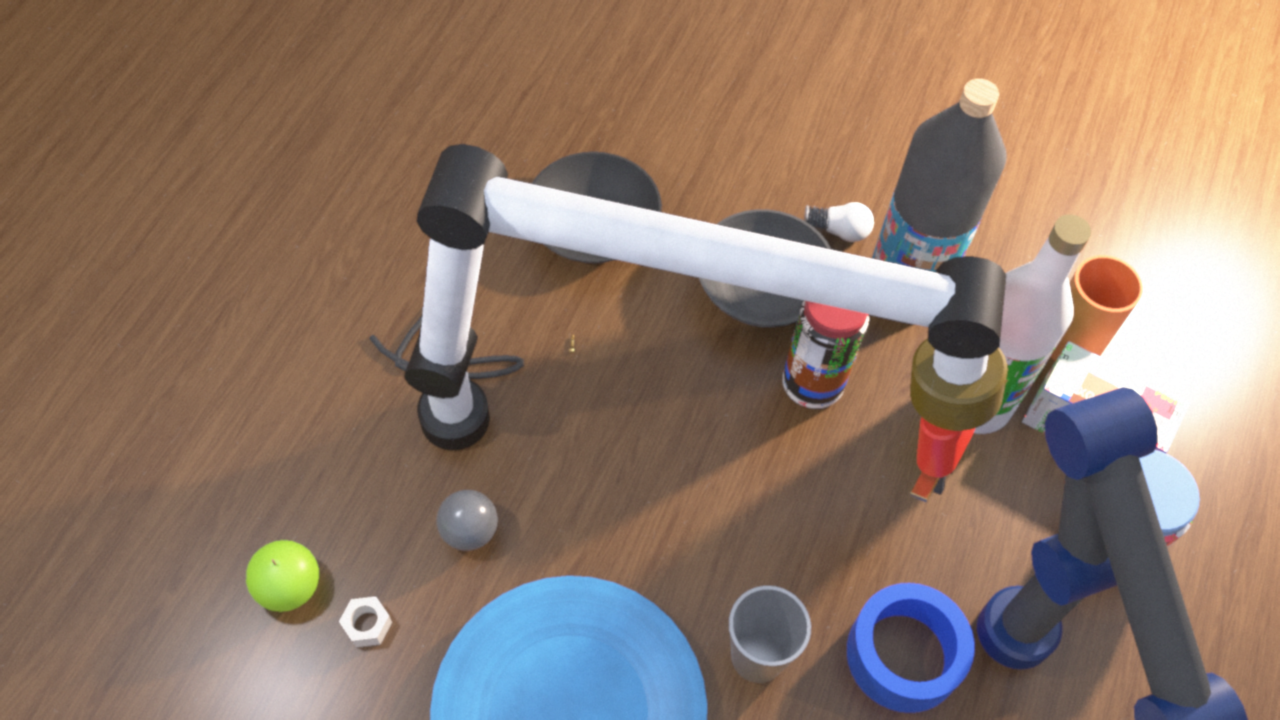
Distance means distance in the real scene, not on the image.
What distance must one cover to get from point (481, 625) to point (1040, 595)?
49.0 cm

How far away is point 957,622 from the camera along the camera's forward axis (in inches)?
43.70

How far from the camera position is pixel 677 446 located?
1242mm

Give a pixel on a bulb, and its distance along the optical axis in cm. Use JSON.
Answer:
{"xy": [842, 220], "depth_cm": 134.4}

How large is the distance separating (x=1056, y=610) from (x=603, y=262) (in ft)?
1.867

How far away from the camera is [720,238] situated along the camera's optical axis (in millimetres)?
901

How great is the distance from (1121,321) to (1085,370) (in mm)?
63

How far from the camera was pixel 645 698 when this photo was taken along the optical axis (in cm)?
111.2

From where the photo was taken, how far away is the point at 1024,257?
136.9cm

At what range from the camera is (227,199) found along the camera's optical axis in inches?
54.21

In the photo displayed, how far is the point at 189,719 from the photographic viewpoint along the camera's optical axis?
109.6 cm

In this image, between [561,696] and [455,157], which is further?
[561,696]

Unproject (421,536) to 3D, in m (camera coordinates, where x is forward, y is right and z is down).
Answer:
(1.187, -0.209, 0.169)

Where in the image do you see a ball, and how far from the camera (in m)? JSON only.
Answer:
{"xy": [466, 520], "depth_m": 1.138}

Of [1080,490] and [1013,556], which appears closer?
[1080,490]

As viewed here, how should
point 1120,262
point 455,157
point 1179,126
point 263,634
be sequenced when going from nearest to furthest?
point 455,157 < point 263,634 < point 1120,262 < point 1179,126

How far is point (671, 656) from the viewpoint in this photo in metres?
1.121

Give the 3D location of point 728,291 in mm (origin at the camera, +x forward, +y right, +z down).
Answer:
(1330, 95, -73)

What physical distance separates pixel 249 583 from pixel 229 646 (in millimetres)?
67
